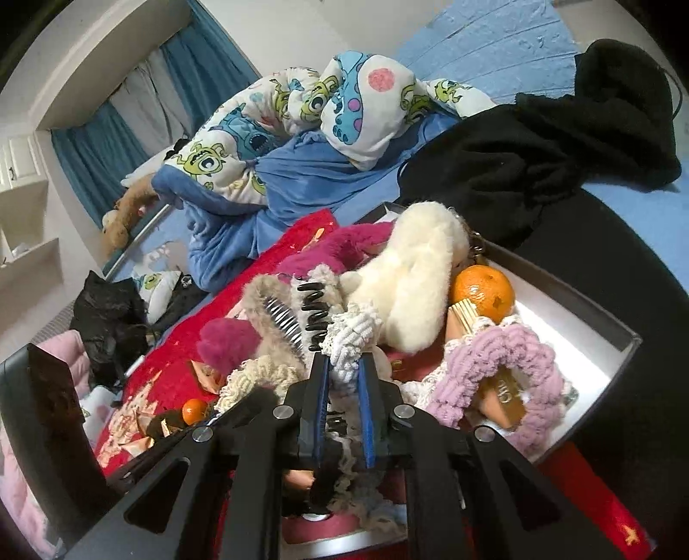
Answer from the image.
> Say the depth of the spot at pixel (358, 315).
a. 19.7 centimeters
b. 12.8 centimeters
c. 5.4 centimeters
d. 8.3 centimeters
b
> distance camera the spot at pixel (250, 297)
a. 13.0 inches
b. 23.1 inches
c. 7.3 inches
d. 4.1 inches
c
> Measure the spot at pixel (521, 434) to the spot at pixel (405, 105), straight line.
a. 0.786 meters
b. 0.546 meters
a
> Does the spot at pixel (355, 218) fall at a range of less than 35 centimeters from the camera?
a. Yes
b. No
b
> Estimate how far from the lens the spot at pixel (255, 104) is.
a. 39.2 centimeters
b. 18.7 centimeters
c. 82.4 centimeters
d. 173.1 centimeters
c
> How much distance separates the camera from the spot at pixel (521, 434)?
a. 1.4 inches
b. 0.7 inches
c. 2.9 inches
c
